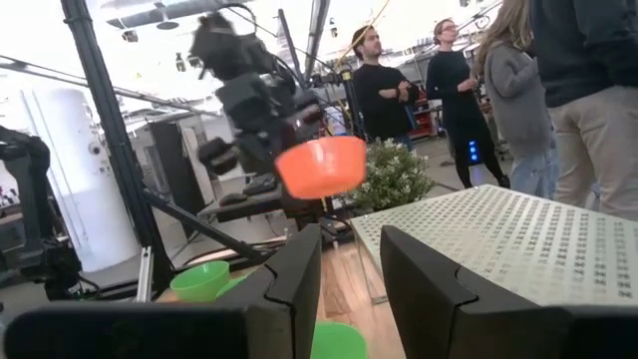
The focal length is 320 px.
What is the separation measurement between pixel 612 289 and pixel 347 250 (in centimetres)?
50.9

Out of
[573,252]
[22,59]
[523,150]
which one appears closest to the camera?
[573,252]

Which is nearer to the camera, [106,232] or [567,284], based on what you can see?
[567,284]

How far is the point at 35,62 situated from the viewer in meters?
3.283

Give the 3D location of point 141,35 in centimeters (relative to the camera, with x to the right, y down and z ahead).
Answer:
(-224.0, -184.9, 405.0)

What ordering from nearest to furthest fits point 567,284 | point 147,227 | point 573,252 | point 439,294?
point 439,294 → point 567,284 → point 573,252 → point 147,227

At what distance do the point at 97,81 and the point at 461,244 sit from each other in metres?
0.749

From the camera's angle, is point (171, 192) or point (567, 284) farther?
point (171, 192)

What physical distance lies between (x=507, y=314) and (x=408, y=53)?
4.688 metres

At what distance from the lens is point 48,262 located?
723 mm

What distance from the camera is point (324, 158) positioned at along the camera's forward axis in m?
0.368

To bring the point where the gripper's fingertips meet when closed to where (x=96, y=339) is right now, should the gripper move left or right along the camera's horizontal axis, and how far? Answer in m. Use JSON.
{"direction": "left", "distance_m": 0.036}

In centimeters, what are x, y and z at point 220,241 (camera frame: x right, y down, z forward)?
(-23.8, 14.6, 78.8)

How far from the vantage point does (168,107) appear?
4.272m

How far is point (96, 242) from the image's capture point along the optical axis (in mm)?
3520

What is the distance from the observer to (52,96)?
3352 millimetres

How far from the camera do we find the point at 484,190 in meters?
0.462

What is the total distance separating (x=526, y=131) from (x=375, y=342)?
2067 mm

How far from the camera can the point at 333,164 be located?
0.367 m

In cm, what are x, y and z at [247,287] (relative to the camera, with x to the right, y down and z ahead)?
(-1.4, 2.1, 6.4)

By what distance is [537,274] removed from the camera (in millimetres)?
232

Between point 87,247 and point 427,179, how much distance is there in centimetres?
399.9

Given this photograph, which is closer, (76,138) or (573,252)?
(573,252)

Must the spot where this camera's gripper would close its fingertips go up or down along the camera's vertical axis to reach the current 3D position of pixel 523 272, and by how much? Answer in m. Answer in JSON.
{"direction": "down", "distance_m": 0.049}

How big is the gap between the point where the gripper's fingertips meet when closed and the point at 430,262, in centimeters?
3.6

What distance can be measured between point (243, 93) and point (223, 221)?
1004mm

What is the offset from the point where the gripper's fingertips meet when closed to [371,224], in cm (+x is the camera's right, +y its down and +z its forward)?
(5.8, 3.7, 31.2)
